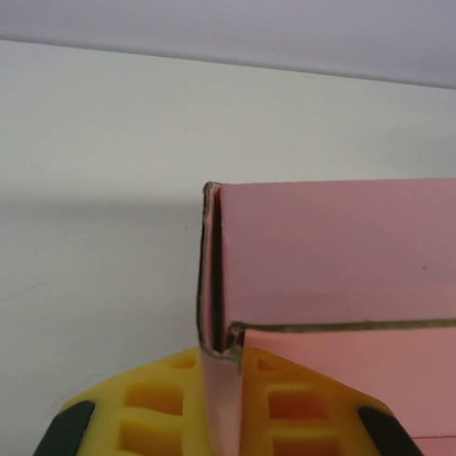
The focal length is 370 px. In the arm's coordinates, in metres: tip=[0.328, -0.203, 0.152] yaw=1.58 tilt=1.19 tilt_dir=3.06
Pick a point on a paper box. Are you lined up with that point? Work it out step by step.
Paper box: at (426, 325)
Where the gripper would land if lowered straight down: (239, 366)
Error right in the image ~ 0.047 m
Error up in the image ~ 0.010 m
Image right, in the arm's axes = (cos(yaw), sin(yaw)) = (cos(1.58), sin(1.58)) = (-0.009, 1.000)
Image up, in the arm's axes = (-sin(yaw), cos(yaw)) = (-1.000, -0.009)
Move = error right * image right + error up * image up = 0.047 * (-0.009, 1.000) + 0.010 * (-1.000, -0.009) = (-0.010, 0.047) m
New position = tip + move = (0.328, -0.203) + (-0.010, 0.047) = (0.318, -0.156) m
Length of the move = sqrt((-0.010)**2 + 0.047**2) = 0.048 m
Lined up (within 0.02 m)? 0.048 >= 0.02, so no
